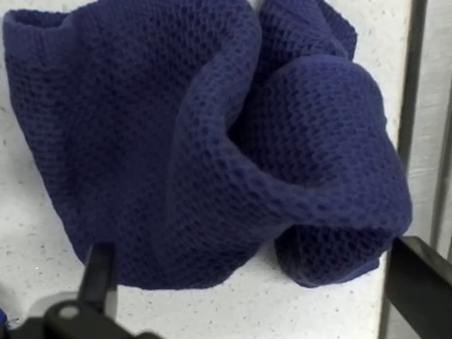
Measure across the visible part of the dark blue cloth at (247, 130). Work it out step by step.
Actual size ~ 15.8 cm
Edges: (41, 174), (381, 102)
Size in the image = sqrt((381 - 41)**2 + (174 - 102)**2) = 348 px
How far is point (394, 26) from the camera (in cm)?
26.9
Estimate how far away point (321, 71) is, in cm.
21.5
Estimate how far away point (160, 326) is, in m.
0.352
